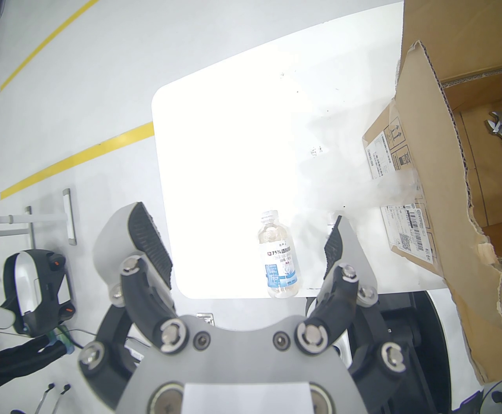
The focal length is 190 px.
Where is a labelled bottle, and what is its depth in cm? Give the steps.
Pixel: (277, 255)
Endpoints: (267, 211), (287, 297)
Span in the image = sqrt((287 - 267)**2 + (297 - 211)**2) = 88 px
True span ~ 17.8 cm
Depth = focal length * true span / span in the image = 190 * 17.8 / 88 = 38.4 cm
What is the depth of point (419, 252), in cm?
25.6
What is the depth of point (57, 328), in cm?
152.8
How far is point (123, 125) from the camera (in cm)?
137.9
